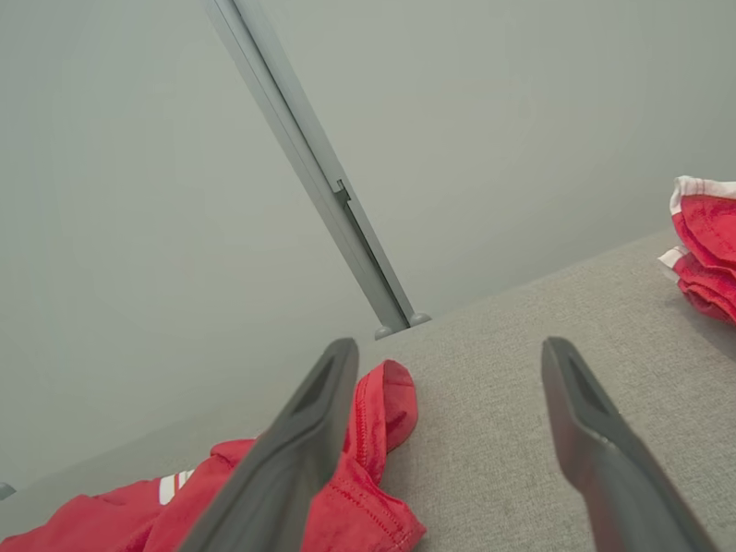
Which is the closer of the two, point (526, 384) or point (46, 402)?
point (526, 384)

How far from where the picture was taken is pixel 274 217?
2.524 feet

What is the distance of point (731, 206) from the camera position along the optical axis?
262 mm

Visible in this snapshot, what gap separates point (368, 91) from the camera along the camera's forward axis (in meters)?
0.678

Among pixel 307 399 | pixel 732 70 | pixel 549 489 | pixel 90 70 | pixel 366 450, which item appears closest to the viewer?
pixel 307 399

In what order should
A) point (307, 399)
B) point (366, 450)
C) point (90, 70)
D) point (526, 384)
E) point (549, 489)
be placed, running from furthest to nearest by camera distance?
point (90, 70) → point (526, 384) → point (366, 450) → point (549, 489) → point (307, 399)

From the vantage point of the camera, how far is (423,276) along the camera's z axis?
774 millimetres

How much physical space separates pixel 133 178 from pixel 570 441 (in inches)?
32.39

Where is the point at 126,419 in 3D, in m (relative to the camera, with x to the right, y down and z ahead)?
(-0.476, 0.288, 0.963)

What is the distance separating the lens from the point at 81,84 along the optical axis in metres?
0.733

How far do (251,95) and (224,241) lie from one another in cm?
23.2

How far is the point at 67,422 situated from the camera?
98.4 centimetres

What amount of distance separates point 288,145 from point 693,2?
23.46 inches

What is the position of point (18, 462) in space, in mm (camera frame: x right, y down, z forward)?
(-745, 401, 1047)

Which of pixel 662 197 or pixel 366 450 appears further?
pixel 662 197

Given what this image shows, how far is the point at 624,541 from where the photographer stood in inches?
2.17

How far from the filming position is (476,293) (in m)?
0.767

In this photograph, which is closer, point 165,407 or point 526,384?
point 526,384

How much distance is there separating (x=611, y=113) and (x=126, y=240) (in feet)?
2.579

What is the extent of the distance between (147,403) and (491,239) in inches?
28.82

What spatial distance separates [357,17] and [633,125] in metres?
0.417

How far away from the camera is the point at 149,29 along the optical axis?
0.692m

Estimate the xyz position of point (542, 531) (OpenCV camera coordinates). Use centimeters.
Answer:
(7.7, 11.5, 18.7)
